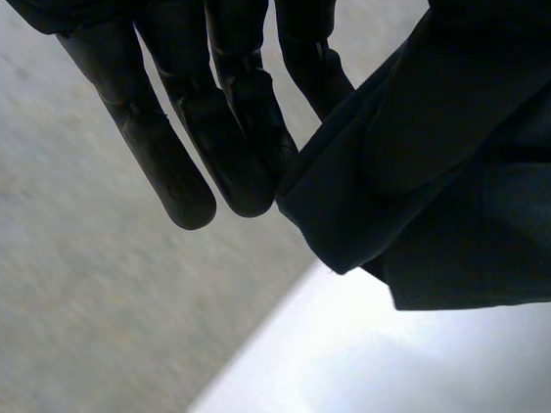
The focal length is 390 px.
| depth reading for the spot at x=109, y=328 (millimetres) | 544 |
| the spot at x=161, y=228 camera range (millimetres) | 567 |
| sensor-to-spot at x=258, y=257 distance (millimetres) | 611 |
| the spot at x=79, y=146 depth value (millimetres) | 536 |
